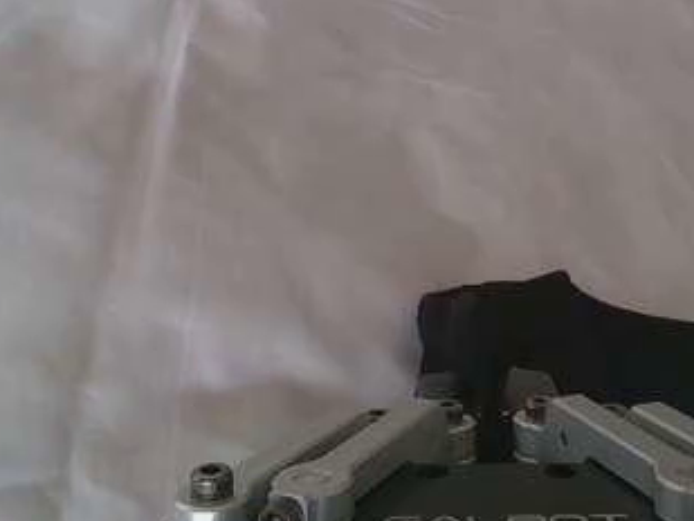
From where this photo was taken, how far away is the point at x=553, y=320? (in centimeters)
26.3 cm
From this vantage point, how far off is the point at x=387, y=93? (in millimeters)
369 mm
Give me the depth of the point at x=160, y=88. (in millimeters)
318 mm
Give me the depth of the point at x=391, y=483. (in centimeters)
15.3 cm
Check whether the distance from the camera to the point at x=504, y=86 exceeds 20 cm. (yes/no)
yes
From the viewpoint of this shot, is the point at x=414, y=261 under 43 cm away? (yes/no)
yes
